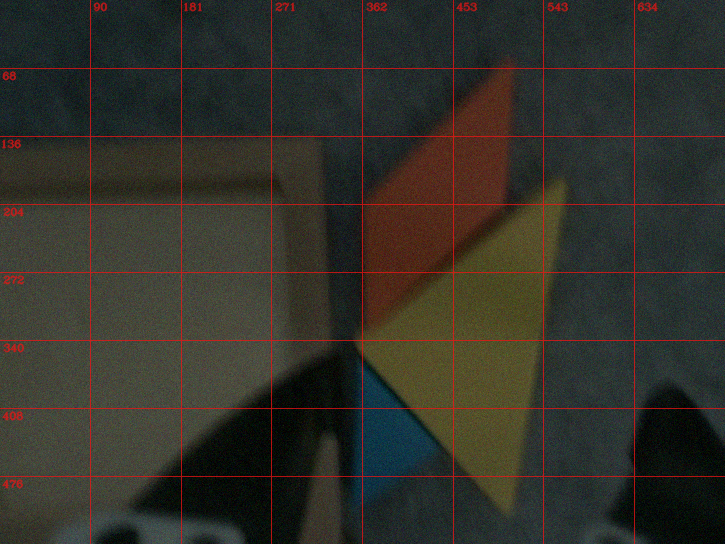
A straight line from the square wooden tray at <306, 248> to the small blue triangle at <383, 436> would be 2.2 in long.
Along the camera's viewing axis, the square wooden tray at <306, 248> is 5.3 in out.
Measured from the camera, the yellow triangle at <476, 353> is 5.3 in away.
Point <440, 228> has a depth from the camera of 5.1 in.
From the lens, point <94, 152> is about 5.2 in away.
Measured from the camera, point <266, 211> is 5.4 in away.
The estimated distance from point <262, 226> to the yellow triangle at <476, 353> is 2.6 in.
